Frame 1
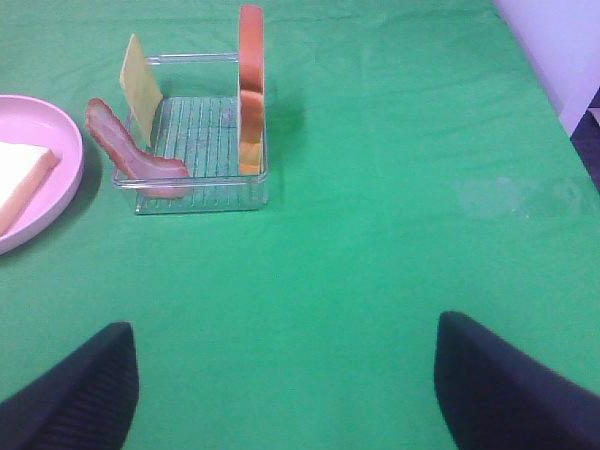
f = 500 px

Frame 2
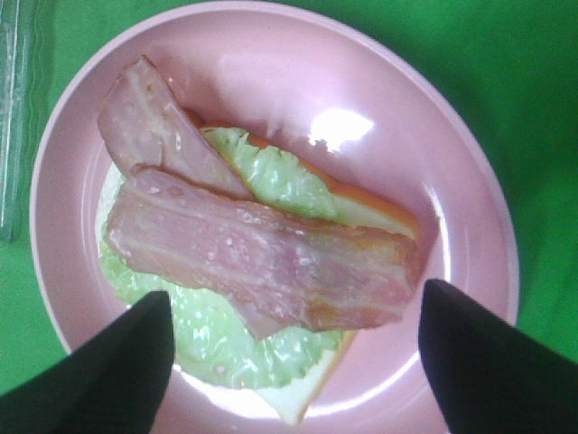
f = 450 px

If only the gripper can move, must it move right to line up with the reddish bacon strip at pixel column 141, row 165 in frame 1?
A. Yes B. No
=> B
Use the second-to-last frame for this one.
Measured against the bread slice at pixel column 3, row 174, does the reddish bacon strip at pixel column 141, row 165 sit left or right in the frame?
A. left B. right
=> B
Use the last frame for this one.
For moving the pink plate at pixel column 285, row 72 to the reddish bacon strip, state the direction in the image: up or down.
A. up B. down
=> B
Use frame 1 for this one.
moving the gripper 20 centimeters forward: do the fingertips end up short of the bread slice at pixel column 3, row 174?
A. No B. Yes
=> B
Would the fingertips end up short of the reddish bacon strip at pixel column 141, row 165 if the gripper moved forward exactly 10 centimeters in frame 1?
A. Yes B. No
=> A
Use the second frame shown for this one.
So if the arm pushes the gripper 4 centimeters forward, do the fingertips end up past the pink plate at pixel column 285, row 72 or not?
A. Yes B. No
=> B
